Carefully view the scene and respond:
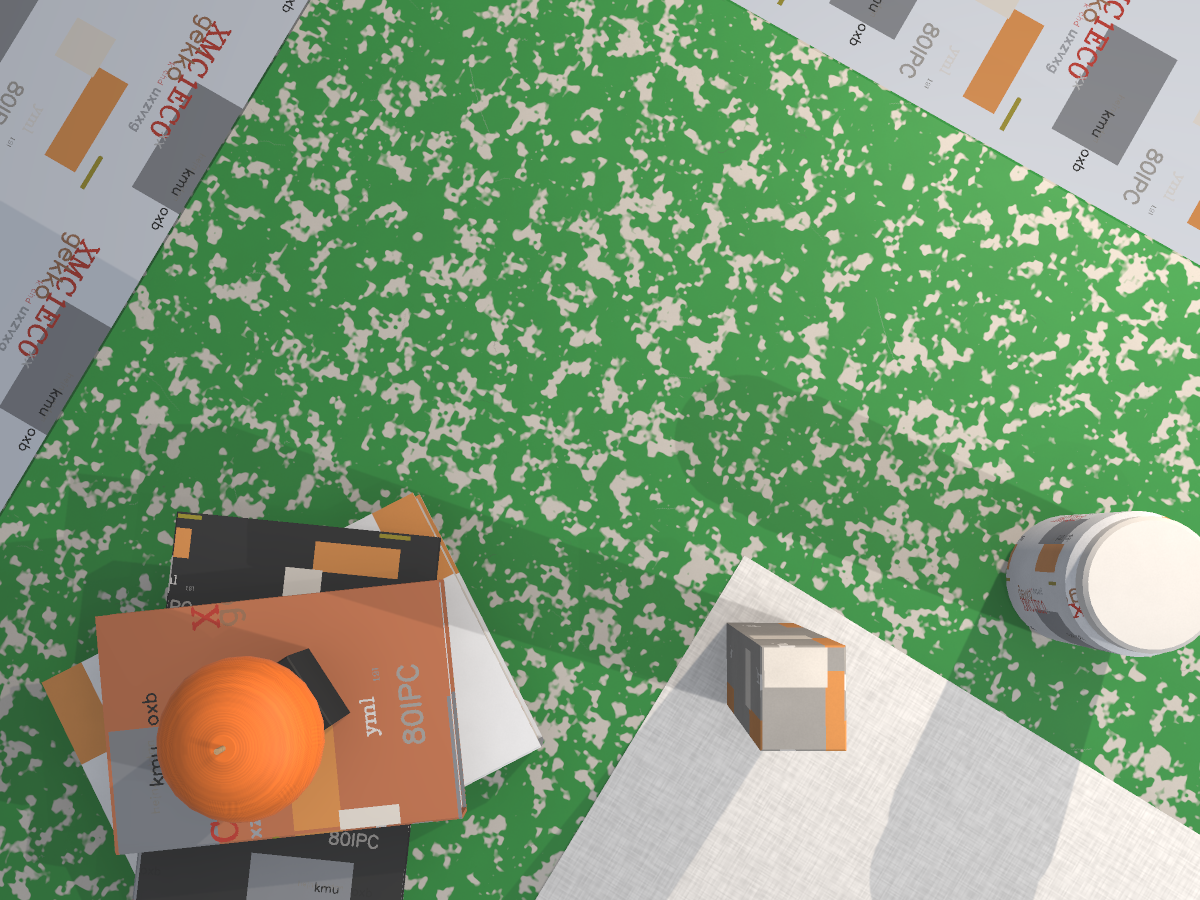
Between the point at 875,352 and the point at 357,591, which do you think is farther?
the point at 875,352

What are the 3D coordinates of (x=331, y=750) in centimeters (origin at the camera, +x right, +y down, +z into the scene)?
(-13.4, 15.0, 78.2)

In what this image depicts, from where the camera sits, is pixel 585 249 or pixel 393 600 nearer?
pixel 393 600

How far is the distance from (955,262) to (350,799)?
43.1cm

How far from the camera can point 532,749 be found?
2.676 ft

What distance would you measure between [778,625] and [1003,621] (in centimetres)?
12.9

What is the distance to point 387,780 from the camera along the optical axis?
2.561 feet

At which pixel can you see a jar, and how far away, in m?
(1109, 581), 0.714 m

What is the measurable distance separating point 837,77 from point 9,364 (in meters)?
0.980

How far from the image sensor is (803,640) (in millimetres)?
693

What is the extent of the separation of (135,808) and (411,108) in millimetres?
399

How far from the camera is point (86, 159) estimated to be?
5.065ft

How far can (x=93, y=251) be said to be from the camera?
1.538 metres

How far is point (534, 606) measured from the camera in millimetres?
851

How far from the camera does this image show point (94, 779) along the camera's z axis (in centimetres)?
81.6

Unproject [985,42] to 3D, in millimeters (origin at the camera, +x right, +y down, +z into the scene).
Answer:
(381, -402, 1545)

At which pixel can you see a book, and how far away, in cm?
[364, 751], 78.2 cm

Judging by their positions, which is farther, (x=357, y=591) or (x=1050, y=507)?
(x=1050, y=507)

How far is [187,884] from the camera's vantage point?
80.3 centimetres
